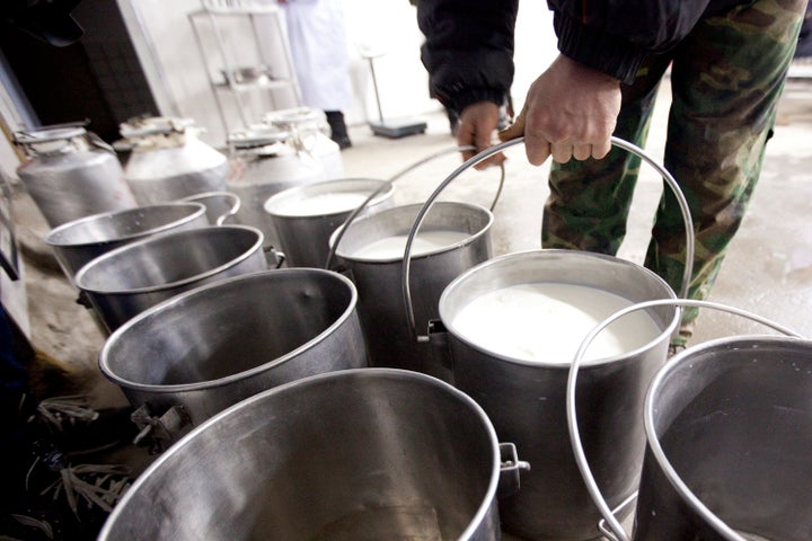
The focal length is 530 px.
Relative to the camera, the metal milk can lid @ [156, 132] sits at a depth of 136 cm.
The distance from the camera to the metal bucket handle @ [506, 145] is 60 cm.
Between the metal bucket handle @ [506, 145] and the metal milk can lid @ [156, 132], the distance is 109 cm.
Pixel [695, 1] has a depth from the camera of 51 cm.
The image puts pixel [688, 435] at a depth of 56 cm.
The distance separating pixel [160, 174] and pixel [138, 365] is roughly 78 cm.
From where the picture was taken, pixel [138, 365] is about 67 cm away.
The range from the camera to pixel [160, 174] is 131 cm.
